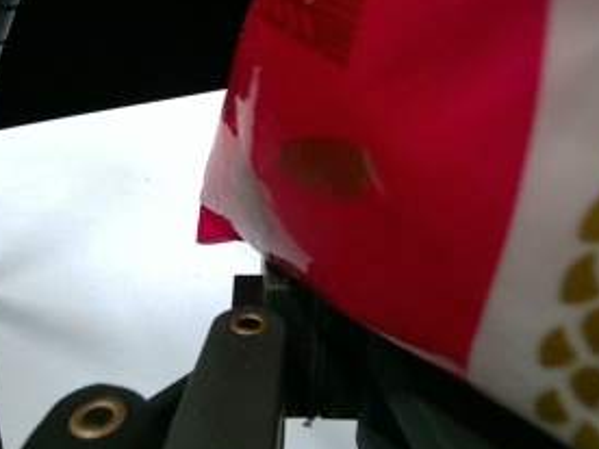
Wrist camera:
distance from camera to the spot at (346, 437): 193 mm
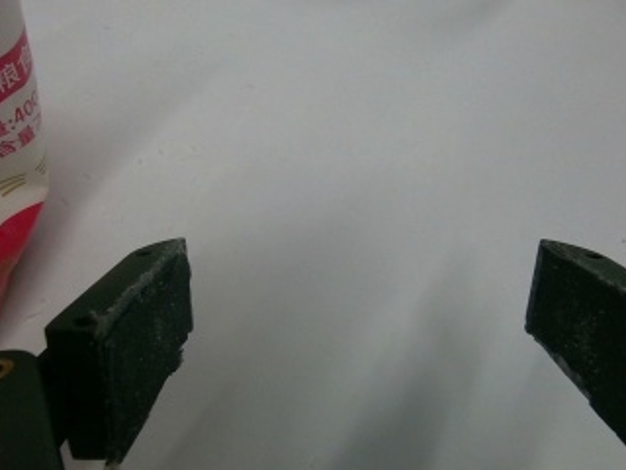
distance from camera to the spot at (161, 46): 217 mm
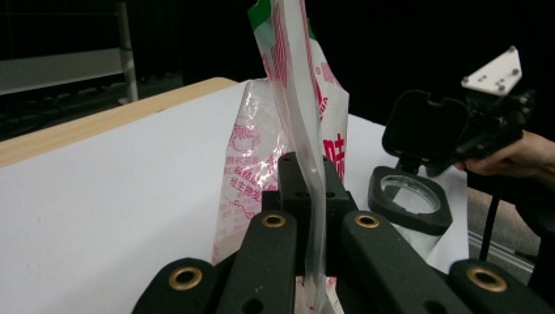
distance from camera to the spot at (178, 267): 59 mm
